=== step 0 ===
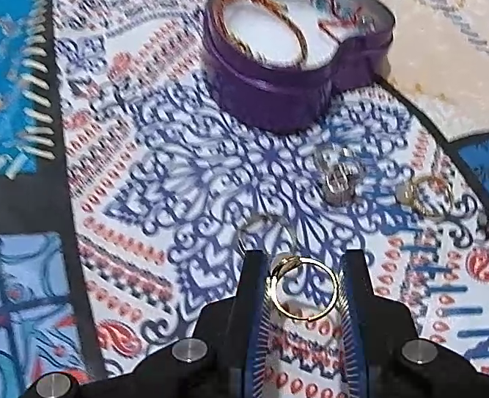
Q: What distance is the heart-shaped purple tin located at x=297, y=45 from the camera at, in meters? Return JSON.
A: {"answer_m": 0.205}
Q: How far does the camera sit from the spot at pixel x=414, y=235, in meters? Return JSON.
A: {"answer_m": 0.166}
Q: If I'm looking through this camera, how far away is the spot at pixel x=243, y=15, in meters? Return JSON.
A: {"answer_m": 0.209}
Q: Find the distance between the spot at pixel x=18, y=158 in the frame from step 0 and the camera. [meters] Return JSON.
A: {"answer_m": 0.184}
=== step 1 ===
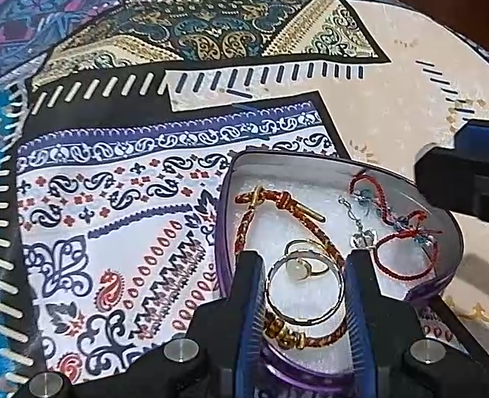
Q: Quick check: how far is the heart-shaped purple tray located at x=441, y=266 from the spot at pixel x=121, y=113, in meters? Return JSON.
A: {"answer_m": 0.167}
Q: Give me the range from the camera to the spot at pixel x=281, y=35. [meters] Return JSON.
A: {"answer_m": 0.277}
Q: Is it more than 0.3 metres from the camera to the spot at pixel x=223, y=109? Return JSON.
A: {"answer": false}
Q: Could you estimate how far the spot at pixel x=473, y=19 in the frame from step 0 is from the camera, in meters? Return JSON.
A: {"answer_m": 0.282}
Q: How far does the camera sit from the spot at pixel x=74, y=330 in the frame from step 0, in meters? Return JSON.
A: {"answer_m": 0.148}
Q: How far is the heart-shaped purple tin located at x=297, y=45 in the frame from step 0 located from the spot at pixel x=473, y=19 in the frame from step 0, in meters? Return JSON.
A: {"answer_m": 0.172}
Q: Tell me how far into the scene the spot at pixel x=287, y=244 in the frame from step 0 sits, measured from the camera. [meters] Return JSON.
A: {"answer_m": 0.166}
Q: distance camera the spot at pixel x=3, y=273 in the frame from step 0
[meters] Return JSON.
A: {"answer_m": 0.152}
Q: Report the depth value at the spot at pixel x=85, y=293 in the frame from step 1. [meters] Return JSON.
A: {"answer_m": 0.178}
